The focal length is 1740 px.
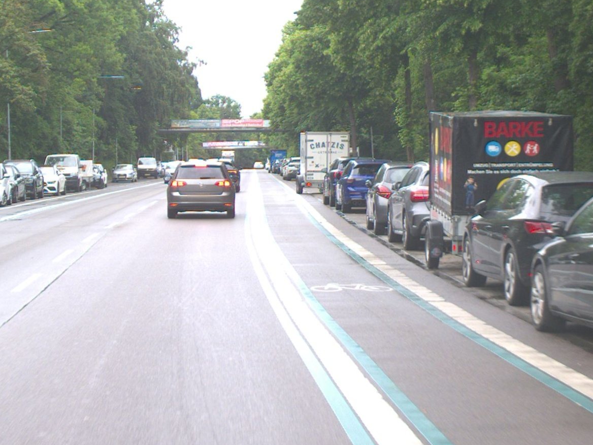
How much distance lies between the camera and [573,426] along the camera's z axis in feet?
34.4

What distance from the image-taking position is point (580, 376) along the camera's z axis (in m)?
12.9

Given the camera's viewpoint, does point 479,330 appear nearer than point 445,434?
No

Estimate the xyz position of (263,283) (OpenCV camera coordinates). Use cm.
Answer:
(-41, 76, 2186)

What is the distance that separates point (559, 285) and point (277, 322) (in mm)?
2921

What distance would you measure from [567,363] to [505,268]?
660 cm

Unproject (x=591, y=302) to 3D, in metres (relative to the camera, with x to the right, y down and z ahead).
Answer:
(2.48, 0.66, 14.75)

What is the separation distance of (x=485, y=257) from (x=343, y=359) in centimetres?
813

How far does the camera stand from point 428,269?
2429 cm

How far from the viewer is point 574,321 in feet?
52.4

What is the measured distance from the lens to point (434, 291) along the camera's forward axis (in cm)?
2057

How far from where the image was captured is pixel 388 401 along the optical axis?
11279 mm

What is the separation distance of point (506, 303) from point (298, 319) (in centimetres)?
311

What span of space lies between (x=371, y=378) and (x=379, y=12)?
45.7 metres

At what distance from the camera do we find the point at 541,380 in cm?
1256

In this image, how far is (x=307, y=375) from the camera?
41.4 feet

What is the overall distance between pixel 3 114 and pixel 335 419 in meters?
63.7

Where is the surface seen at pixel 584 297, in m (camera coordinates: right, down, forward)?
(2.49, 0.65, 15.20)

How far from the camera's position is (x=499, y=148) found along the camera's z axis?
23.5 metres
